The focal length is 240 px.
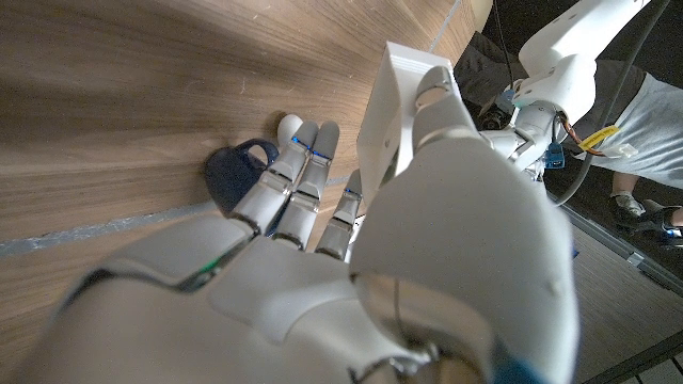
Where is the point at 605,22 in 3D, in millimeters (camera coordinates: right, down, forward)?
(322, -203, 296)

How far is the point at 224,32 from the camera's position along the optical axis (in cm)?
24.5

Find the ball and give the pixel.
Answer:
(288, 126)

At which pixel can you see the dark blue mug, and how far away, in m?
[237, 175], 0.288 m

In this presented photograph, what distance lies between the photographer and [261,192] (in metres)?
0.106

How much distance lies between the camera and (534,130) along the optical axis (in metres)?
0.259

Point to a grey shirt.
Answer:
(646, 107)

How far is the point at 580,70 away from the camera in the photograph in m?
0.283

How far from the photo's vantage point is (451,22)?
1.916 ft

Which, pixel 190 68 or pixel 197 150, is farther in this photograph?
pixel 197 150

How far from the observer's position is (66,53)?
0.178 m

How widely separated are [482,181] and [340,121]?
1.457 ft

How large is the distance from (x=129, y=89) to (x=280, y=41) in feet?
0.536

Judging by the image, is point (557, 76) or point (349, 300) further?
point (557, 76)

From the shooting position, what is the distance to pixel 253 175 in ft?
0.948

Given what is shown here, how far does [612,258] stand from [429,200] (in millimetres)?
2406

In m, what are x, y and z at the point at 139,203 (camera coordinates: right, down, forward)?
(-0.243, 0.003, 0.282)

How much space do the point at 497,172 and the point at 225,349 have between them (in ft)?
0.245

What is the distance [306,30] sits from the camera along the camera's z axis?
1.019 ft

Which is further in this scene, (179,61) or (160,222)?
(160,222)
